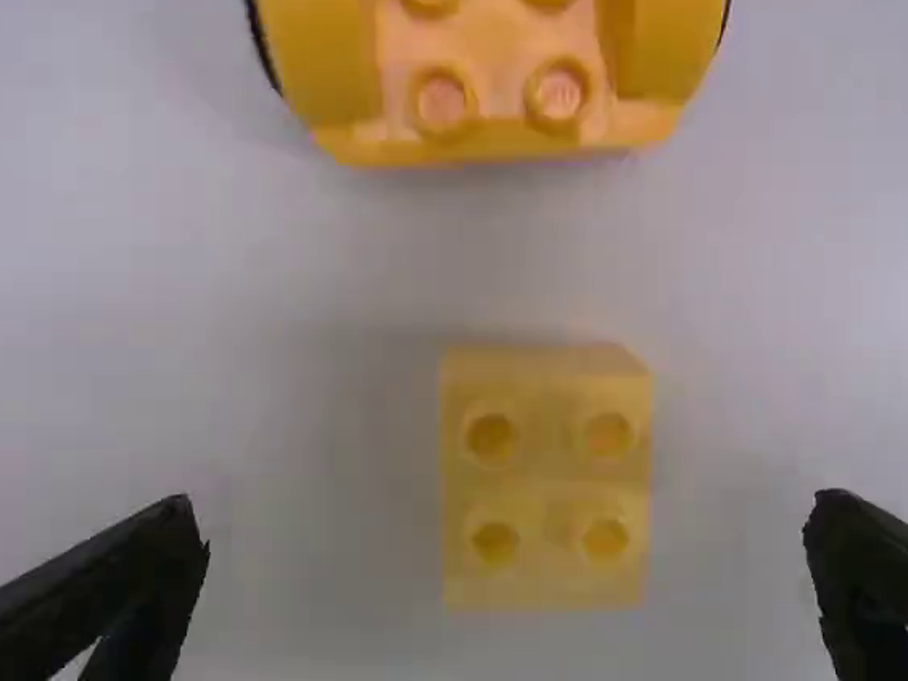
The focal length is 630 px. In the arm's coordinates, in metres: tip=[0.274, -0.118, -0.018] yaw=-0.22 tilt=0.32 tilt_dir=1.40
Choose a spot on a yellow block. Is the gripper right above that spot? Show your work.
Yellow block: pixel (546, 478)
Where the gripper would land: (506, 528)
Gap right in the picture: about 0.006 m
Gap up in the picture: about 0.009 m
Picture right, in the arm's axes = (cos(yaw), sin(yaw)) = (cos(-0.22), sin(-0.22)) = (0.976, -0.218)
Picture up, in the arm's axes = (-sin(yaw), cos(yaw)) = (0.218, 0.976)
Move = gap right * picture right + gap up * picture up = 0.006 * (0.976, -0.218) + 0.009 * (0.218, 0.976) = (0.008, 0.007) m
Target = tip + move = (0.274, -0.118) + (0.008, 0.007) = (0.282, -0.111) m
Distance to move = sqrt(0.008^2 + 0.007^2) = 0.011 m
Lined up (within 0.02 m)? 0.011 < 0.02, so yes
